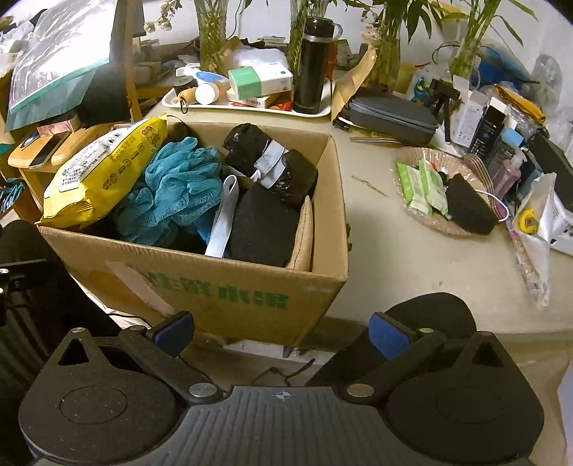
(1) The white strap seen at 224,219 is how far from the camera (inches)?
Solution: 9.3
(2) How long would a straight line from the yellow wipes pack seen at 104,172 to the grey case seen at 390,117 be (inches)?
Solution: 20.9
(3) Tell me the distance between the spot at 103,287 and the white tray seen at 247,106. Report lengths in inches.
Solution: 20.5
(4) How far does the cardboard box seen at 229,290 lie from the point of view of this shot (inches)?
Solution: 6.9
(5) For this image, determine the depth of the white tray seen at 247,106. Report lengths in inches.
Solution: 22.5
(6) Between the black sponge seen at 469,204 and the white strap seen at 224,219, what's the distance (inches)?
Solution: 16.4
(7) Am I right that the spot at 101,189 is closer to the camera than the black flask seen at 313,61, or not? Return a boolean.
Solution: True
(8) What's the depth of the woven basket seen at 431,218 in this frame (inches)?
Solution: 16.4
